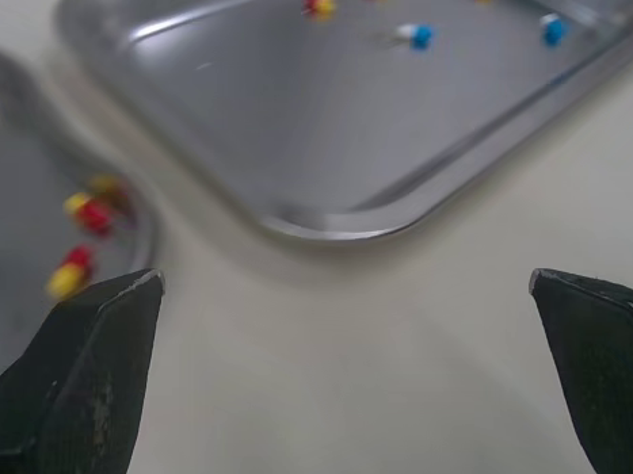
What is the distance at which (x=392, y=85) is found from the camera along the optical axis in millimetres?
264

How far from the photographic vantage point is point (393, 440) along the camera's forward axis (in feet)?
0.496

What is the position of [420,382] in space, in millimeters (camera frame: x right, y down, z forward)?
(32, 44, 163)

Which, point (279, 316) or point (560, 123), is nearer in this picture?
point (279, 316)

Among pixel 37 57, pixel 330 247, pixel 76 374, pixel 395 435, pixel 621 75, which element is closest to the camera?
pixel 76 374

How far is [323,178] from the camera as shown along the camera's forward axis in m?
0.215

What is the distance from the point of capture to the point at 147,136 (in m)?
0.211

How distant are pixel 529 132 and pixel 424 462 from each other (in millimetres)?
141

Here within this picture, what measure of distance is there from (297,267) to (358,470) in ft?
0.219

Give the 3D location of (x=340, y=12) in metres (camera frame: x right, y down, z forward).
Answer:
(0.014, -0.129, 0.307)

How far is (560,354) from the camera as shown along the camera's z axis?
0.090m

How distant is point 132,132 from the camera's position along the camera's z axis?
0.211 m

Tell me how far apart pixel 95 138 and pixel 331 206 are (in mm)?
95

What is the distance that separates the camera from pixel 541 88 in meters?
0.274

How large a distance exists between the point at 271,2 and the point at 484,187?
0.172m

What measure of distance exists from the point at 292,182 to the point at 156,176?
51mm

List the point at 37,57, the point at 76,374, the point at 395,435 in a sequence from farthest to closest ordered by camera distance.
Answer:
the point at 37,57, the point at 395,435, the point at 76,374

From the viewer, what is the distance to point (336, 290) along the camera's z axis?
7.02 inches

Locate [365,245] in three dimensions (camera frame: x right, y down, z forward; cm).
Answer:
(1.8, 0.3, 19.2)

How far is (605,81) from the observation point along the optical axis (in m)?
0.284

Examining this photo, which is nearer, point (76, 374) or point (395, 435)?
point (76, 374)

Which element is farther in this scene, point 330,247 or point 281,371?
point 330,247
